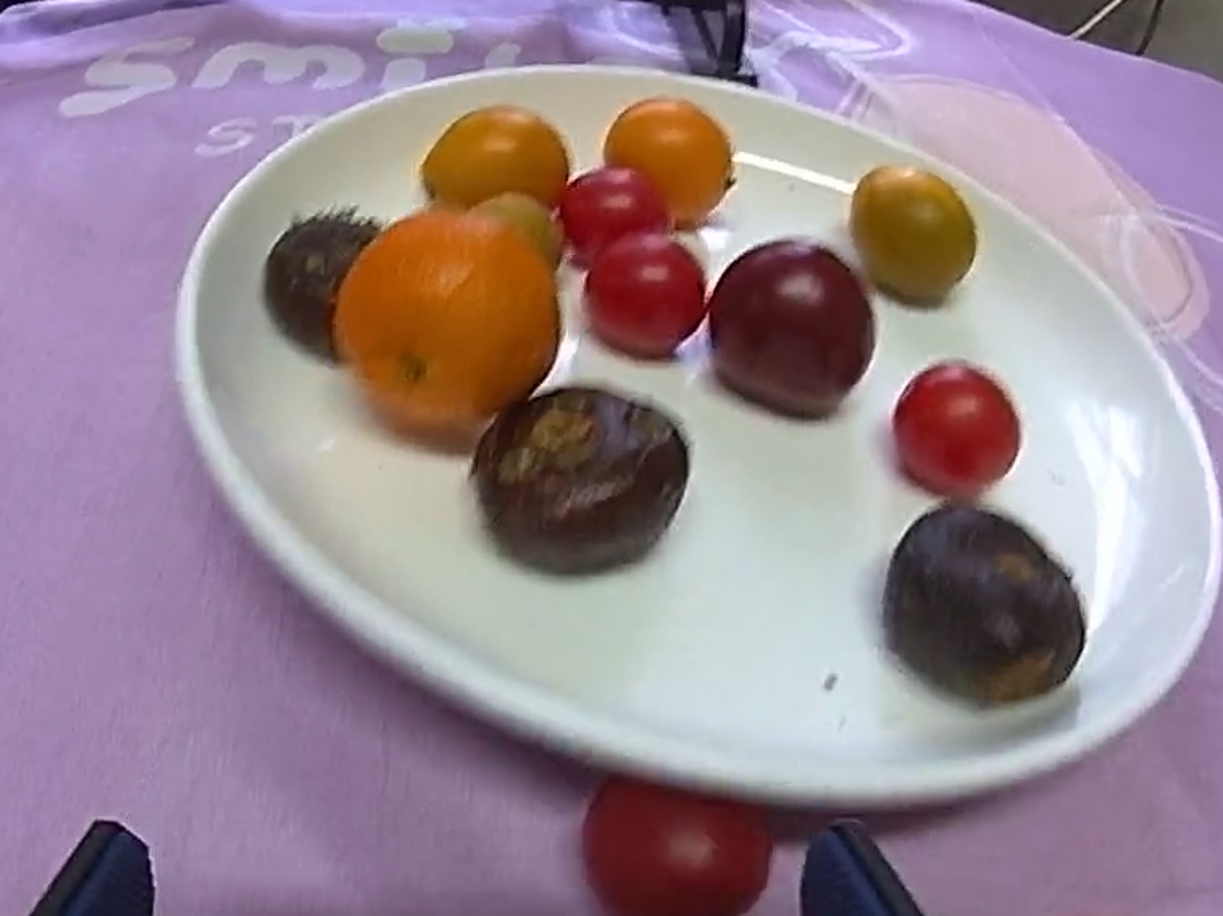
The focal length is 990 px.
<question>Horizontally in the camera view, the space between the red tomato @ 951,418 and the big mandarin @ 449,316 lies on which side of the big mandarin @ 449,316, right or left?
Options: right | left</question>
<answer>right</answer>
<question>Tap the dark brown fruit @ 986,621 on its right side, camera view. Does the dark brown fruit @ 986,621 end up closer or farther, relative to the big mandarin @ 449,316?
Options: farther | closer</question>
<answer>closer</answer>
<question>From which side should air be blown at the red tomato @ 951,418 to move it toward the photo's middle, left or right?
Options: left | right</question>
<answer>right</answer>
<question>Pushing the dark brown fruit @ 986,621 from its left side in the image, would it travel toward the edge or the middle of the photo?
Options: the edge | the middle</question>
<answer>the edge</answer>
